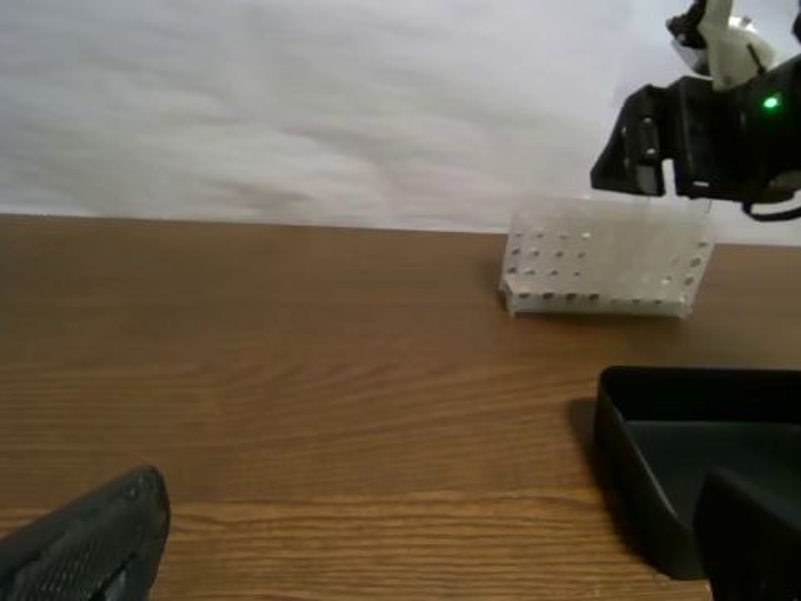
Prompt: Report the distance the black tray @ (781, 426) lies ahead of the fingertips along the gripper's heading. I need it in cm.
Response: 25.2 cm

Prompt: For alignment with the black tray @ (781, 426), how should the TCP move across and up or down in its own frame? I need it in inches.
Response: right: 9.5 in; down: 7.1 in

